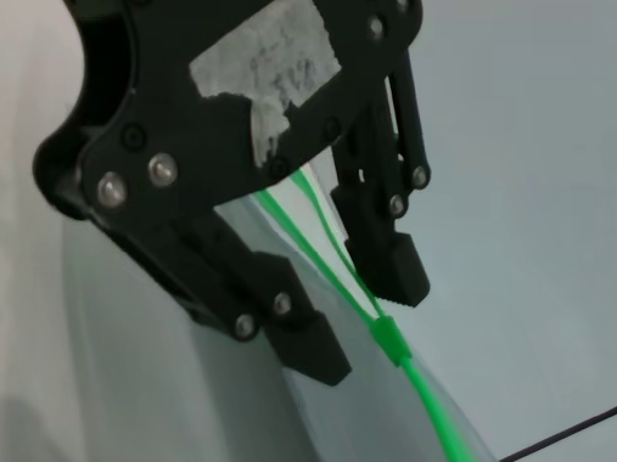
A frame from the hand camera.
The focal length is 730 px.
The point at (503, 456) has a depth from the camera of 46 cm.
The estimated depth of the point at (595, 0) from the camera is 45 cm.
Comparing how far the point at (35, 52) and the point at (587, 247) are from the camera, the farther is the point at (587, 247).
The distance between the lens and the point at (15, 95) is 34 cm.
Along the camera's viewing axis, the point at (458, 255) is 49 cm out.
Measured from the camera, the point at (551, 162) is 46 cm away.
